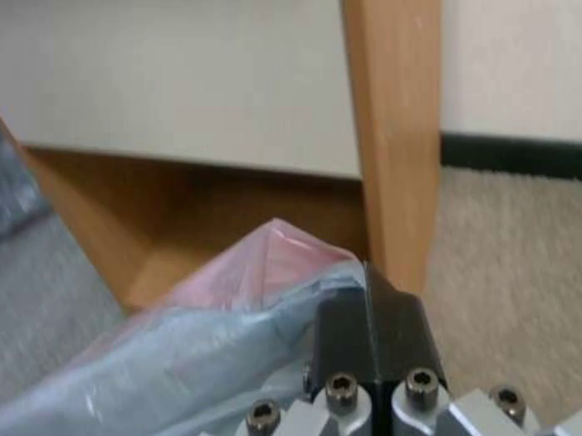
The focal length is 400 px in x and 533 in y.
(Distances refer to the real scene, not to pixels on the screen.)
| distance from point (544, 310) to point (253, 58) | 46.2 cm |
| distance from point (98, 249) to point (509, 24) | 59.2 cm |
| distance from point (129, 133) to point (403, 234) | 26.0 cm |
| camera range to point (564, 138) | 60.0 cm |
